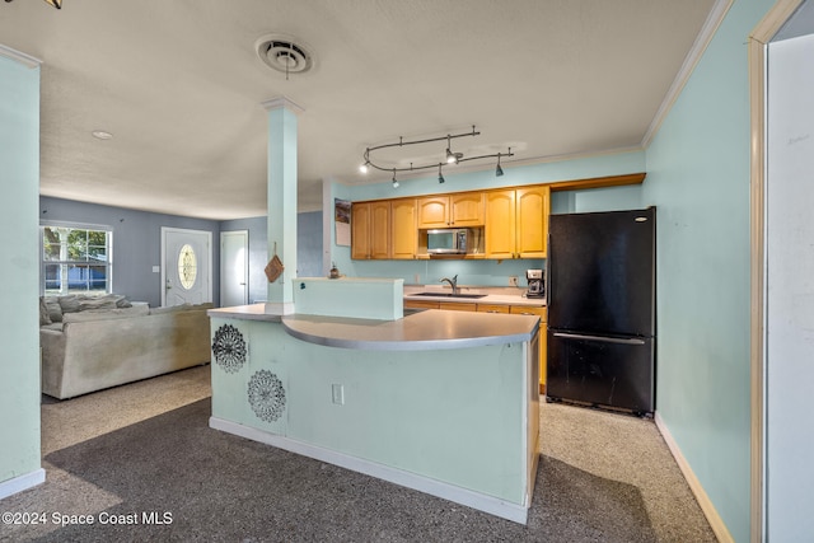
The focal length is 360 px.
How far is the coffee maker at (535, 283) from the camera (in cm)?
377.9
